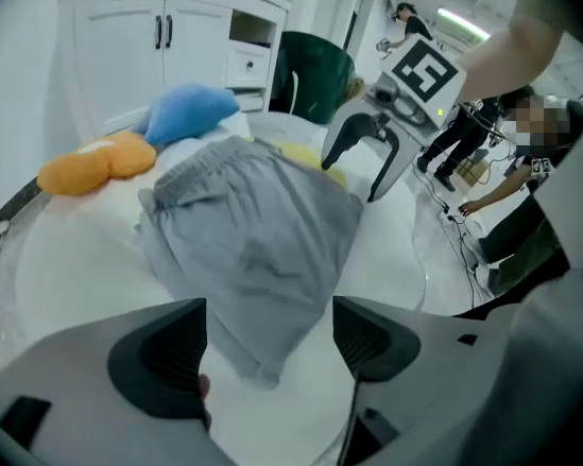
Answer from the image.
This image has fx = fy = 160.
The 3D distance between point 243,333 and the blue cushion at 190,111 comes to 0.479 meters.
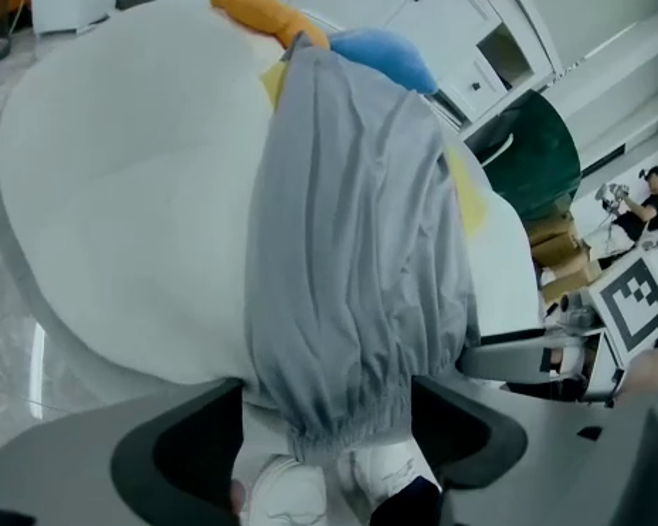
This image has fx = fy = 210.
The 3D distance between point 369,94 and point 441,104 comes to 0.883 meters.
